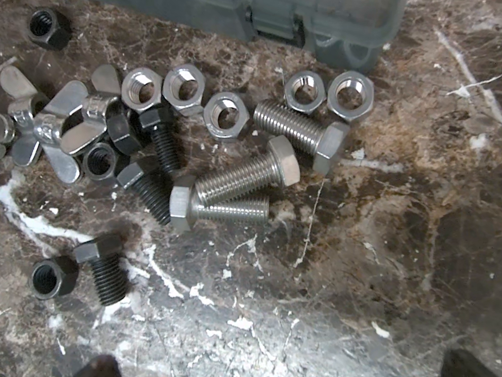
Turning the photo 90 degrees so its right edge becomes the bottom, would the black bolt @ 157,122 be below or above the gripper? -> above
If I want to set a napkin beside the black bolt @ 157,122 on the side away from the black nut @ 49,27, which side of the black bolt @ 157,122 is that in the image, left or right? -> right
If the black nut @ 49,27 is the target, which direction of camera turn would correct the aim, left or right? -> left
